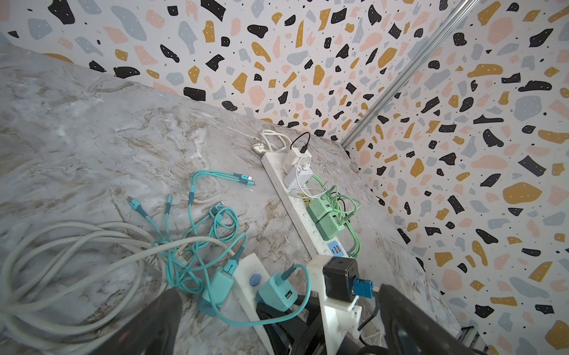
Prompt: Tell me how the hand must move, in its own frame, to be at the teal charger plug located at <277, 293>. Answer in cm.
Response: Measured from the fingertips in the gripper's frame, the teal charger plug located at <277, 293> lies 0.4 cm to the left, 13.4 cm down and 9.9 cm forward.

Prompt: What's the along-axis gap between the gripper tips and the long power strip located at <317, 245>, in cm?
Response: To be level with the long power strip located at <317, 245>, the gripper must still advance 24.5 cm.

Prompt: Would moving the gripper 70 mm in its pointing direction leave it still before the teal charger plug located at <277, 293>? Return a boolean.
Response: True

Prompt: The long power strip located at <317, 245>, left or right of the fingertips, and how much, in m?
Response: Lining my fingers up with the long power strip located at <317, 245> takes a sideways move of 0.073 m to the right.

